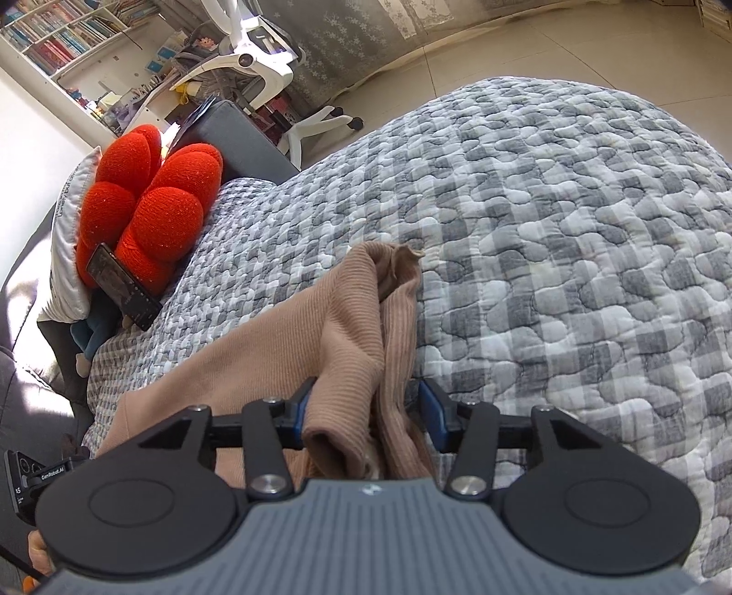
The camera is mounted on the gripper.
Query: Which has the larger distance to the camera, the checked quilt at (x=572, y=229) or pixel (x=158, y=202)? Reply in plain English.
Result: Pixel (x=158, y=202) sits farther back.
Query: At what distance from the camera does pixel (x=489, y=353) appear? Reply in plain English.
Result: 15.5 cm or so.
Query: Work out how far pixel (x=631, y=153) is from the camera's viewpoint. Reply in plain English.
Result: It's roughly 16.4 cm from the lens.
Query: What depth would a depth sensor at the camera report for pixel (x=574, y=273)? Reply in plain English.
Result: 15.2 cm or so.
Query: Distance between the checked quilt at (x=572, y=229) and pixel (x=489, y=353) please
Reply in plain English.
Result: Straight line: 8.7 cm.
